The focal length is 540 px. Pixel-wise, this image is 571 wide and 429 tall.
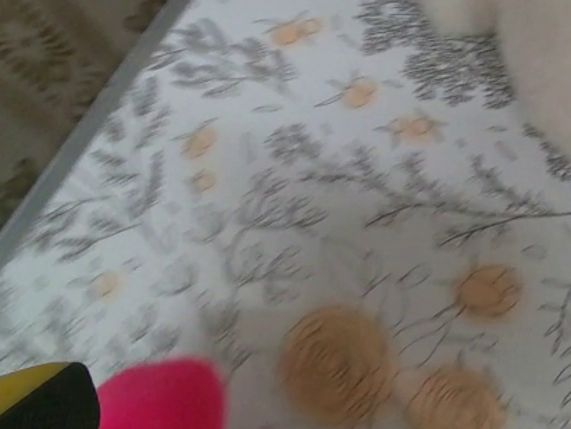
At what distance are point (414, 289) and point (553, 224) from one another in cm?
5.2

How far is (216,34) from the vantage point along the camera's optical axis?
0.25m

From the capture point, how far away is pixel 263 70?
0.23 meters

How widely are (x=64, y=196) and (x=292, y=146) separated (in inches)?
4.00

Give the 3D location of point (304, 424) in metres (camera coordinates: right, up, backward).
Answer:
(0.007, -0.067, -0.177)

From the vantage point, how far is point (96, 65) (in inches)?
12.51

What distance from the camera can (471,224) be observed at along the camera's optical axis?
0.600 ft

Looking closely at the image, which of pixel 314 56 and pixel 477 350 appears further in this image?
pixel 314 56

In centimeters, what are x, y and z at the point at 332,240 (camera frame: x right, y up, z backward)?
(1.7, -0.9, -19.7)

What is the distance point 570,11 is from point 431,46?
8.0 cm

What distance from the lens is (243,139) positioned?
0.23 m

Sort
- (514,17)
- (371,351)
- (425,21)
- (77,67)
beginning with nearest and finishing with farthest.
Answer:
(514,17) → (371,351) → (425,21) → (77,67)

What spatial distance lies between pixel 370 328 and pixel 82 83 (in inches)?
8.90

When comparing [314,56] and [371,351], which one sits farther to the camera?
[314,56]

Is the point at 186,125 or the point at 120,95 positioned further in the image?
the point at 120,95

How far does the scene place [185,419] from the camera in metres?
0.14

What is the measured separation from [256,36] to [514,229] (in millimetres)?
141

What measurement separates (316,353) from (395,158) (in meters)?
0.08

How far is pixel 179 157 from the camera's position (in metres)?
0.23

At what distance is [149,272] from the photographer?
0.21 metres

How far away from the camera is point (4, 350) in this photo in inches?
8.74

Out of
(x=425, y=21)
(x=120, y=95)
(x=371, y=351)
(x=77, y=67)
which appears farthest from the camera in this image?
(x=77, y=67)

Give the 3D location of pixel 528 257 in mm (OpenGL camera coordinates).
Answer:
(81, -14, -173)
